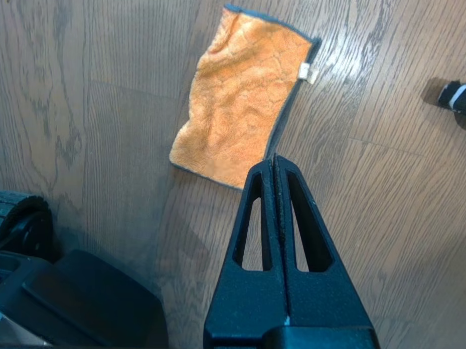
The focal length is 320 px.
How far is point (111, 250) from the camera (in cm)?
55.9
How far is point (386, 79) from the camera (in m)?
0.44
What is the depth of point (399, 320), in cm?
60.0
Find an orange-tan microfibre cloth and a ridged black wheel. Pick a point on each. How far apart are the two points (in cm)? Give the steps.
Orange-tan microfibre cloth: pixel (244, 88), depth ≈ 44.4 cm
Ridged black wheel: pixel (1, 207), depth ≈ 43.4 cm
Difference in the image plane ≈ 36.6 cm
Depth difference = 44.4 - 43.4 = 1.0 cm
Straight-line distance = √(difference in the image plane² + depth difference²) = √(36.6² + 1.0²) = 36.6 cm
